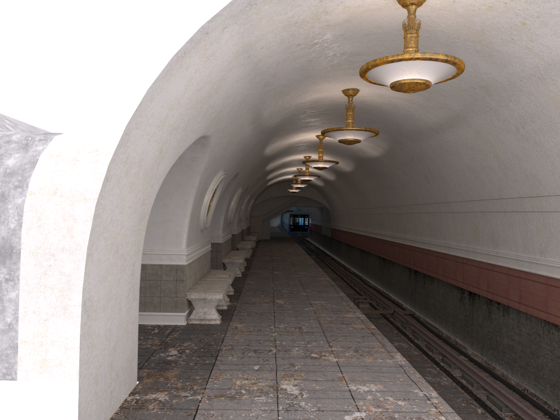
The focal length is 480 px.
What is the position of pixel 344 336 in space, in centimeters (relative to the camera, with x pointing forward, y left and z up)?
(732, -97, -191)

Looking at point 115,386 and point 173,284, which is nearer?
point 115,386

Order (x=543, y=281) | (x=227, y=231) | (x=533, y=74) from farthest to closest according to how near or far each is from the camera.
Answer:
(x=227, y=231), (x=543, y=281), (x=533, y=74)

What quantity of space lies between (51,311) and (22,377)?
2.49 ft

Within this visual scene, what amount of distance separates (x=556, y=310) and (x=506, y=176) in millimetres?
2246

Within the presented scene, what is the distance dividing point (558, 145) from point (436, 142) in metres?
3.41

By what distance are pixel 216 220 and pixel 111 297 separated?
31.7 feet

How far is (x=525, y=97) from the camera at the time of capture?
20.2ft

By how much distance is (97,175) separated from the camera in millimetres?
5403

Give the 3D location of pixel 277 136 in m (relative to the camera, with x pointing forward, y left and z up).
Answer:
(11.66, 0.06, 1.77)

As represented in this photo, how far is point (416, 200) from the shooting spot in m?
13.3

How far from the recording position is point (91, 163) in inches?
217

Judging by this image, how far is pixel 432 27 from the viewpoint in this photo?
5521 mm

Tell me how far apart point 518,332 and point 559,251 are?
202cm

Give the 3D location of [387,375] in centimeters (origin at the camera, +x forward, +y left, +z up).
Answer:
(557, -123, -190)

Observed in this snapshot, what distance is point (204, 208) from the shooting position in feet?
29.4

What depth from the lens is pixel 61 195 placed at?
5.28 metres

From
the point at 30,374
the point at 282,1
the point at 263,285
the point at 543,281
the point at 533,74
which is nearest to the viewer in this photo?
the point at 282,1

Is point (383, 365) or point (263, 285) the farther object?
point (263, 285)

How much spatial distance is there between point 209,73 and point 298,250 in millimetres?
20276

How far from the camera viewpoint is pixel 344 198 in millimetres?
24838

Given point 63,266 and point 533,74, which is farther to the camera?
point 533,74

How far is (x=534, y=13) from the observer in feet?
15.2
